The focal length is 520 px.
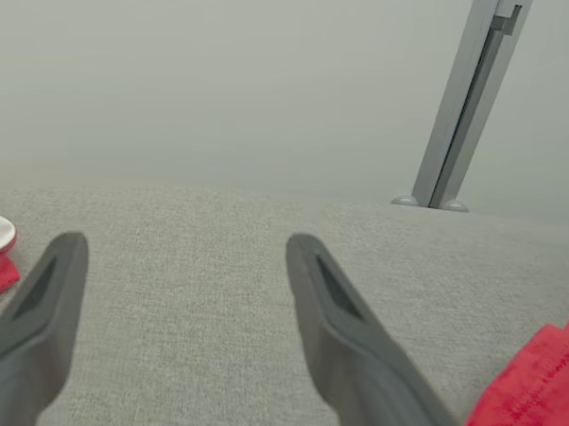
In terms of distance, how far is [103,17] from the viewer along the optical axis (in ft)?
2.061

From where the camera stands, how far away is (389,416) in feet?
0.230

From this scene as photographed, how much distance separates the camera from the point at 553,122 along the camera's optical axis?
2.410 feet

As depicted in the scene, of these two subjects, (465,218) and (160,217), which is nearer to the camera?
(160,217)

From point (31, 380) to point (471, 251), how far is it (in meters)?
0.364

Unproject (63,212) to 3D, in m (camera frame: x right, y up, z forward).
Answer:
(-0.155, 0.000, 0.349)

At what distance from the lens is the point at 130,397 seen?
21.9 cm

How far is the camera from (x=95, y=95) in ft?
2.212

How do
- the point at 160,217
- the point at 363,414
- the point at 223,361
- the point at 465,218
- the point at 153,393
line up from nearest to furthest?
the point at 363,414, the point at 153,393, the point at 223,361, the point at 160,217, the point at 465,218

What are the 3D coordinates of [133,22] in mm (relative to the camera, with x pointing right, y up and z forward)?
(-188, 238, 634)

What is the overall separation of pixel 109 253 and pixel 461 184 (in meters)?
0.584

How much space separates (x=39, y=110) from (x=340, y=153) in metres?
0.418

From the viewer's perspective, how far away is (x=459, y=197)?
784mm

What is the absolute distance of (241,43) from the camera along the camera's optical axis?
25.86 inches

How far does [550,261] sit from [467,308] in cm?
11.2

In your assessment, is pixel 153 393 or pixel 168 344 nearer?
pixel 153 393

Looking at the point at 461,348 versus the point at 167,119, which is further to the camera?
the point at 167,119

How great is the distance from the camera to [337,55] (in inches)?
26.49

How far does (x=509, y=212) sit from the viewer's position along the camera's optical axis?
2.622 feet

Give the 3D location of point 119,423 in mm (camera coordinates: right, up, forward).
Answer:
(-68, -88, 207)

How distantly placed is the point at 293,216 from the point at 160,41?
37.3 cm

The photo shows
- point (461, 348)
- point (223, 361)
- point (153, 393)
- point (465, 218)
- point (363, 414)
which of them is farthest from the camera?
point (465, 218)

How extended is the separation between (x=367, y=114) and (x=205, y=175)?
23.4cm
